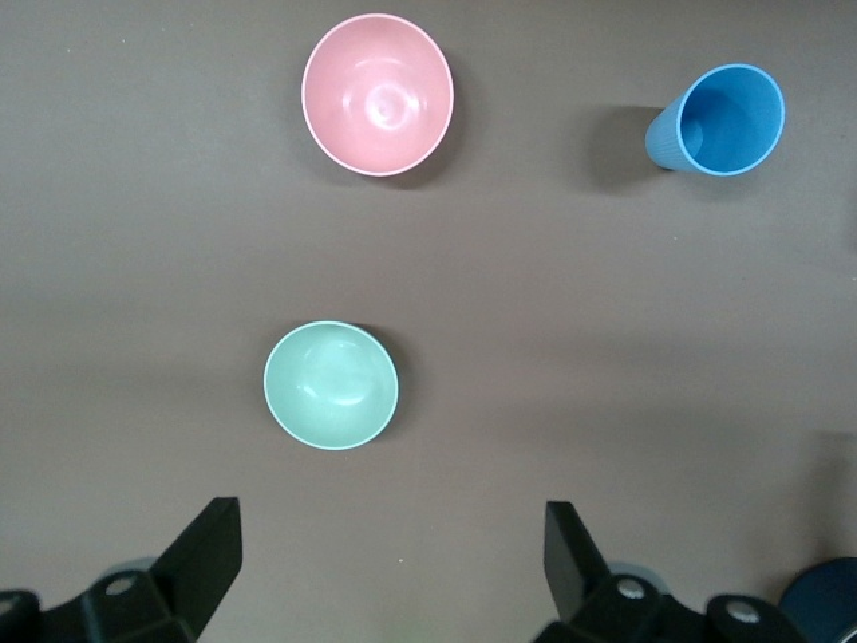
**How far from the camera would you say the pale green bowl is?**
about 0.562 m

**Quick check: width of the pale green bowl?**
about 0.134 m

